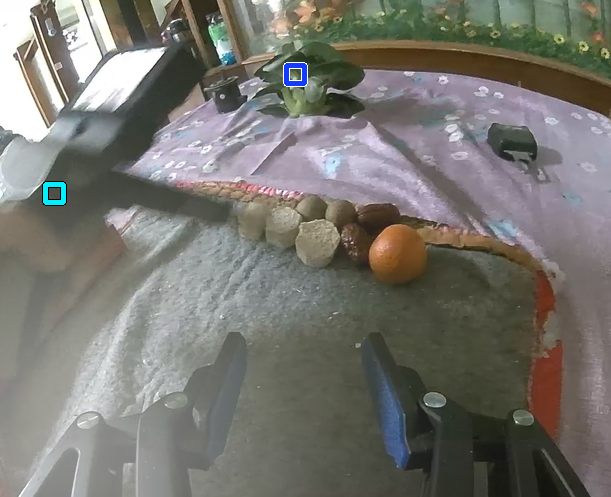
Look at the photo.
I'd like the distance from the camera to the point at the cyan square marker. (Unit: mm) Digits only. 92
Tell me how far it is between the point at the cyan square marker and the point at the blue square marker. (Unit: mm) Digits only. 369
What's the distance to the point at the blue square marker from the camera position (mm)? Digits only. 378
